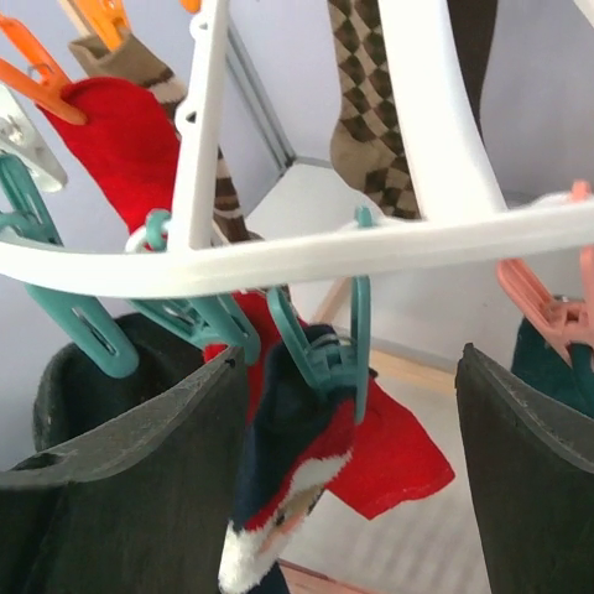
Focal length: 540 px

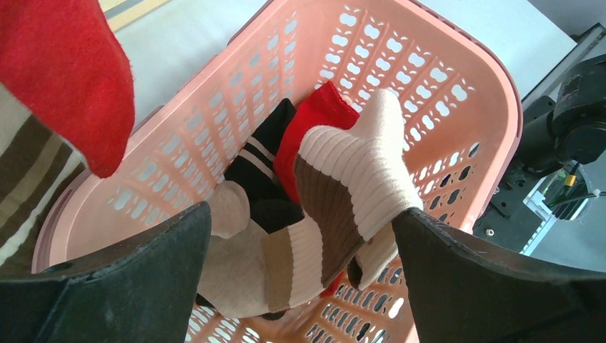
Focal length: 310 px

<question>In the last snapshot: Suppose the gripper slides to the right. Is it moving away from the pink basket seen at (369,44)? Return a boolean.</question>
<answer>false</answer>
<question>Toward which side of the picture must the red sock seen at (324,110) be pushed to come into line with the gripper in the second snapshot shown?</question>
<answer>left</answer>
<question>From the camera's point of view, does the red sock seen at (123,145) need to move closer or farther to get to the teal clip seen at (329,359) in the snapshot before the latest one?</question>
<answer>closer</answer>
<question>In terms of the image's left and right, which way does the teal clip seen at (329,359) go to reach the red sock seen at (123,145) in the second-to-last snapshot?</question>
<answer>left</answer>
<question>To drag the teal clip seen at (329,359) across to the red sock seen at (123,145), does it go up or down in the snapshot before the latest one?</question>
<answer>up</answer>
